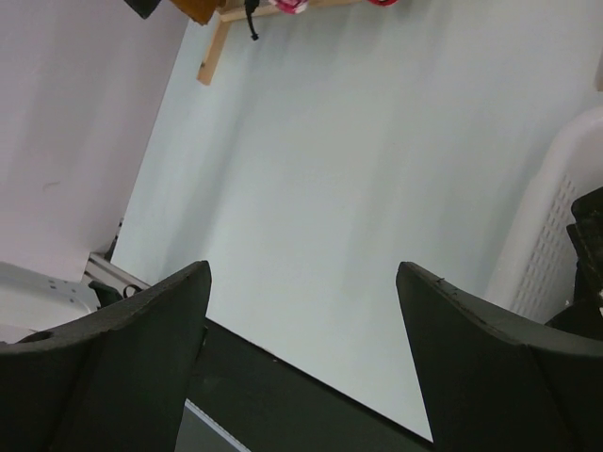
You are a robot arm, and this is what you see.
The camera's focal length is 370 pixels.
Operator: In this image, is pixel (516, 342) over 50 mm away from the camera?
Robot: yep
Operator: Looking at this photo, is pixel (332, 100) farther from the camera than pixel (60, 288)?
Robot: yep
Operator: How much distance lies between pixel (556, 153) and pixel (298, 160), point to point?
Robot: 330 mm
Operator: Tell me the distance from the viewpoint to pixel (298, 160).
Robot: 529 mm
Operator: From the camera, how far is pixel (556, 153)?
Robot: 264 mm
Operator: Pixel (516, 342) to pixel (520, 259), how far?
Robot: 222 mm
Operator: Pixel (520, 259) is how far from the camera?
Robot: 260 mm
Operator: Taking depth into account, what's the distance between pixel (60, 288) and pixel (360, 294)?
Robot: 363 mm
